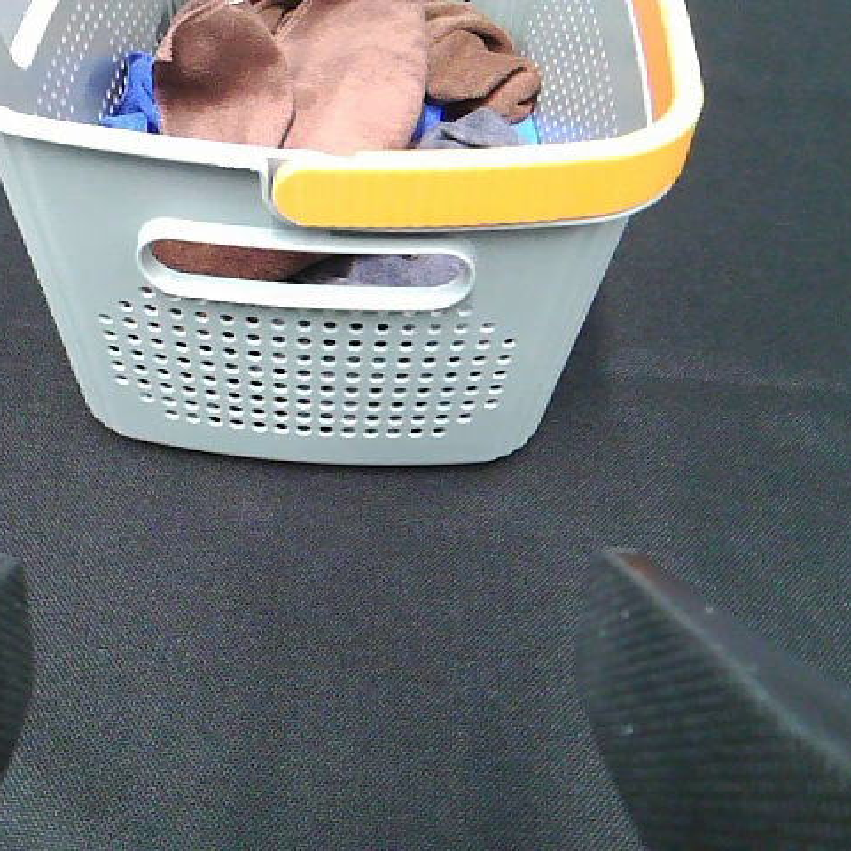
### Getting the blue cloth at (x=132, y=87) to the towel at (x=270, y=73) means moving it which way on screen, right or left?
right

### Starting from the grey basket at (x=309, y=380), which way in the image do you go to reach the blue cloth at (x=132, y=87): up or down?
up

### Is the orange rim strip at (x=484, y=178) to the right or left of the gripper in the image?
right

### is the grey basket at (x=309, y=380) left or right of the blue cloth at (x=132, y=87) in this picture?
right

